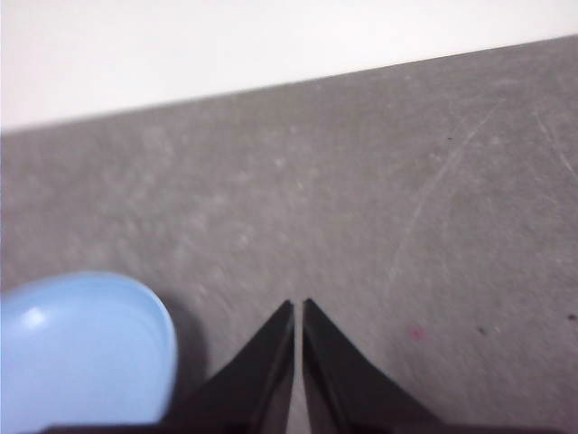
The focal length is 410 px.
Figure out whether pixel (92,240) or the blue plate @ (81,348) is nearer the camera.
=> The blue plate @ (81,348)
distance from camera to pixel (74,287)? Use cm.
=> About 31.0 cm
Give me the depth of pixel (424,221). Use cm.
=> About 33.6 cm
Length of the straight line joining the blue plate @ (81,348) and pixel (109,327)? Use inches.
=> About 0.8 in
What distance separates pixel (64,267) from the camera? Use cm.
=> About 36.9 cm
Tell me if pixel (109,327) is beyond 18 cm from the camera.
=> Yes
